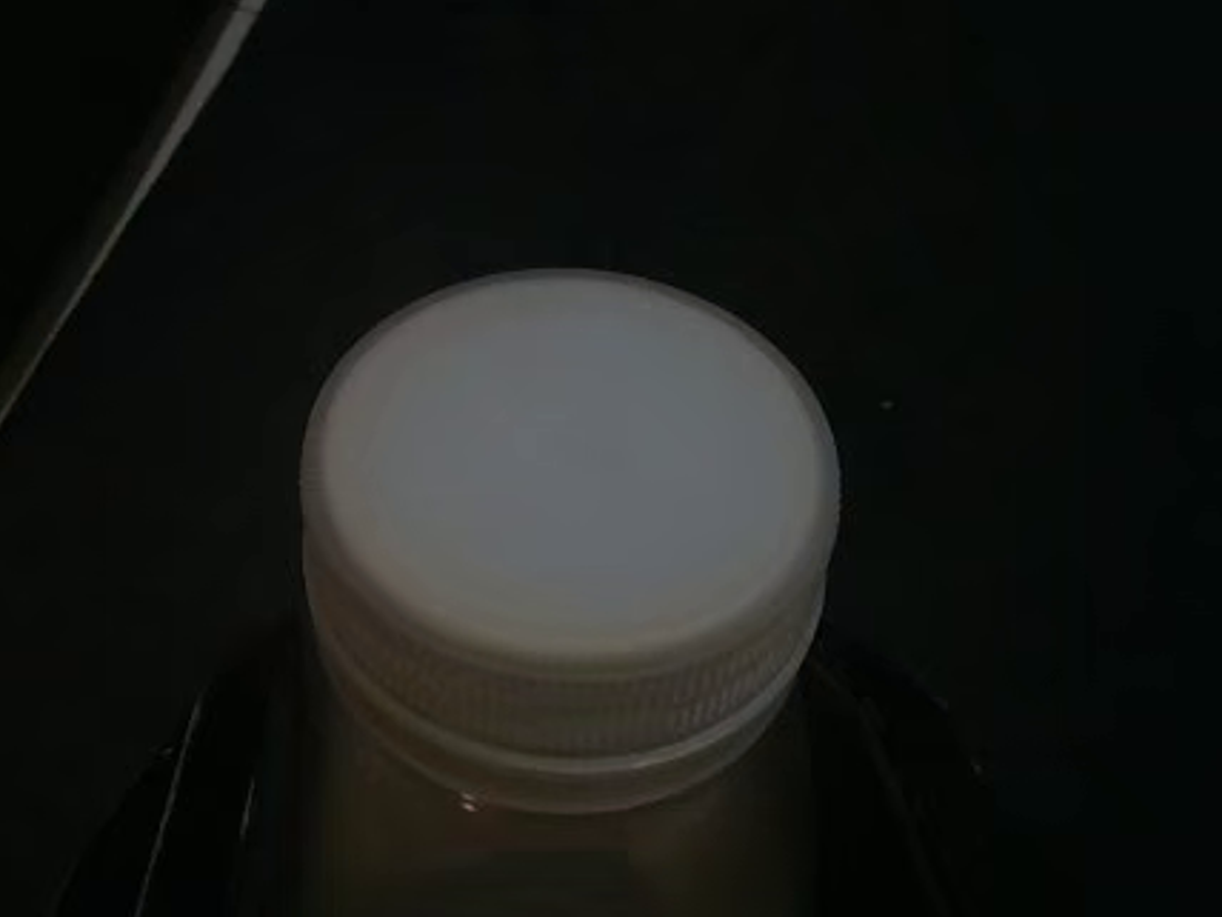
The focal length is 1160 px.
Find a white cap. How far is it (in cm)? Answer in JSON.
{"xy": [569, 487], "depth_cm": 7.2}
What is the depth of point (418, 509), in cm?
7.1
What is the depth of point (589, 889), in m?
0.08
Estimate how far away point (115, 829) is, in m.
0.08
